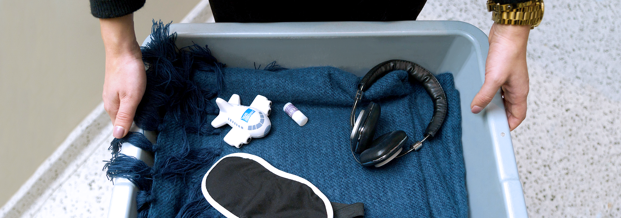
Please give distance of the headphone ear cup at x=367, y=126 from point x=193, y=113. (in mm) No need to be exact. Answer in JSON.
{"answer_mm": 301}
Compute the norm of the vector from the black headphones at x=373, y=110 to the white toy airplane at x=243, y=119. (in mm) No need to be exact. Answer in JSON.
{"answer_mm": 215}
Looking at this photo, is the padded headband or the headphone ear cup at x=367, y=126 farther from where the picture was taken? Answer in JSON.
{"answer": "padded headband"}
